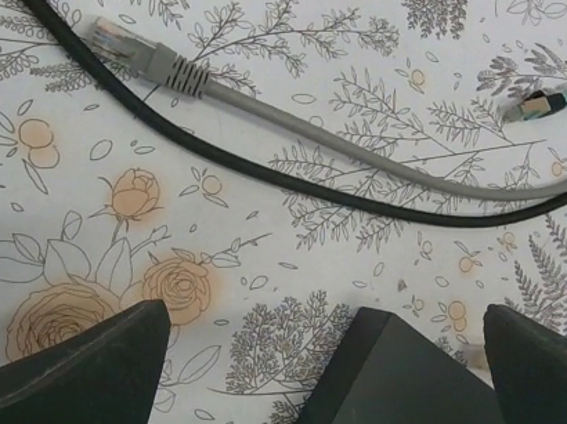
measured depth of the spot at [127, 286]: 8.1 in
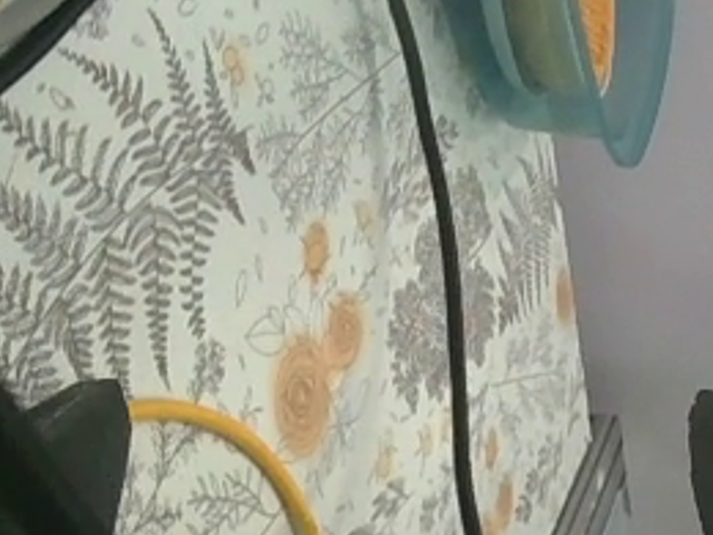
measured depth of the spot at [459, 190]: 21.6 in
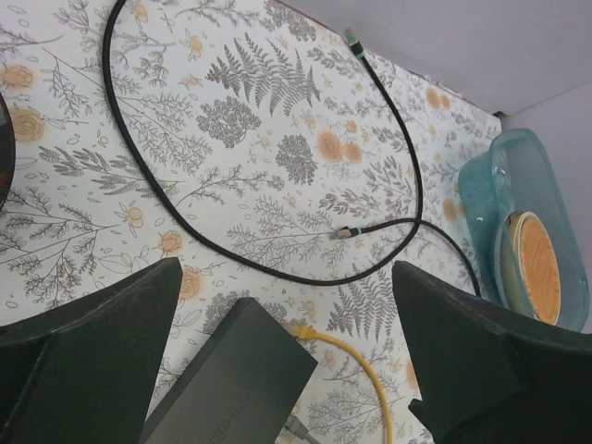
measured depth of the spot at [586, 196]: 27.2 in
